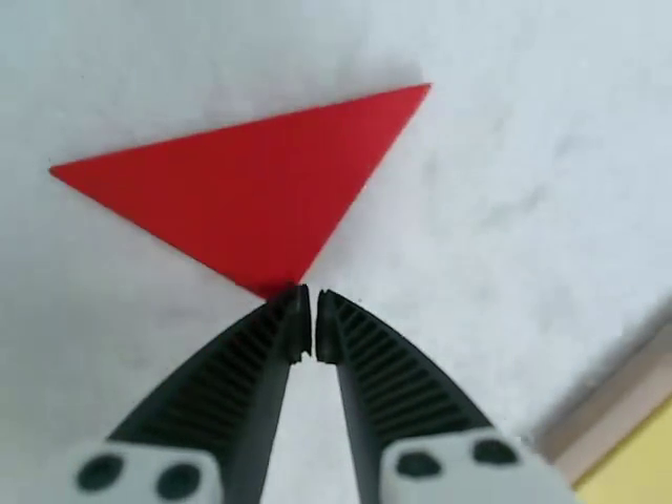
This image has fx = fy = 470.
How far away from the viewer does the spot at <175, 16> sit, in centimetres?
The camera is 12.6 cm from the spot at <175, 16>.
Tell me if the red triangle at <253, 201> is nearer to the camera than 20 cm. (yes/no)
Yes
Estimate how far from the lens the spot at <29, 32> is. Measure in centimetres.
Looks like 12.6 cm.
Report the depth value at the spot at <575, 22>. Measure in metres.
That's 0.127 m.
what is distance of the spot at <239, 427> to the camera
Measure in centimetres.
The depth is 8.6 cm.
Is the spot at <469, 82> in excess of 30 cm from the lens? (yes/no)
No
